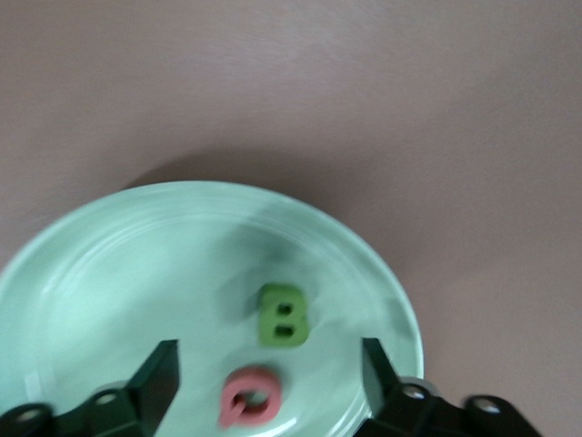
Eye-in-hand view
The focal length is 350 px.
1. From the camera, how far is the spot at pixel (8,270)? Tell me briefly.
13.6 centimetres or so.
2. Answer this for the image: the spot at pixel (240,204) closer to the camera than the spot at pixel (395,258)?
yes
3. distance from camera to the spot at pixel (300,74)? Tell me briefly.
It's 14.6 centimetres away.
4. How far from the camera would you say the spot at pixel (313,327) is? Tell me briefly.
17.7 centimetres.
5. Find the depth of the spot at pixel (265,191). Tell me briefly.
The spot at pixel (265,191) sits about 14.5 centimetres away.
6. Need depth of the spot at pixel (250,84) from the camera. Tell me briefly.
Depth: 14.6 centimetres.
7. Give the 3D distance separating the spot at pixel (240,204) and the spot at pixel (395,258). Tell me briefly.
They're about 8.0 centimetres apart.
